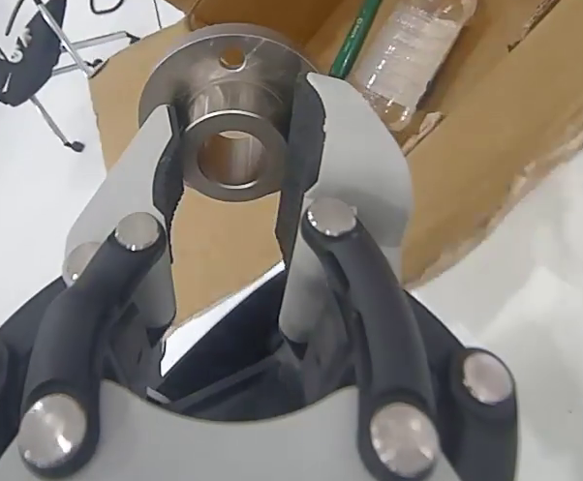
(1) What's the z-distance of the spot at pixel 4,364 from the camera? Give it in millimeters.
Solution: 71 millimeters
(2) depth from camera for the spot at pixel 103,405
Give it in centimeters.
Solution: 6.7 centimeters
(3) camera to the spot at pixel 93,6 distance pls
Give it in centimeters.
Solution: 257.2 centimeters
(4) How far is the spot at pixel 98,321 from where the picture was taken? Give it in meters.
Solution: 0.073 meters
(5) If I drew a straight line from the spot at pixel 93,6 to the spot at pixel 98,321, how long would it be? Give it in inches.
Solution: 123.8 inches
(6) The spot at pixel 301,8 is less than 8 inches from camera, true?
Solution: no
